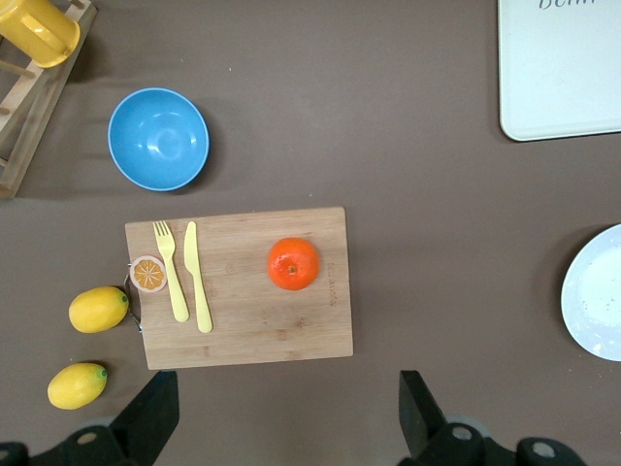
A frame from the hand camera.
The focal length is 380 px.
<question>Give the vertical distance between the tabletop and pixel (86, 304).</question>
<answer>Approx. 5.0 centimeters</answer>
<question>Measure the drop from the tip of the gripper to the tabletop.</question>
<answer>Approx. 41.7 centimeters</answer>
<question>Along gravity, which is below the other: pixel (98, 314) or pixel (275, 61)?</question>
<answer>Pixel (275, 61)</answer>
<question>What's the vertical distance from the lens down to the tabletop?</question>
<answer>Approx. 56.9 centimeters</answer>
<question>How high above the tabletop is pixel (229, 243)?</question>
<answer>Approx. 1.5 centimeters</answer>
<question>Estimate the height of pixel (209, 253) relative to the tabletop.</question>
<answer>Approx. 1.5 centimeters</answer>
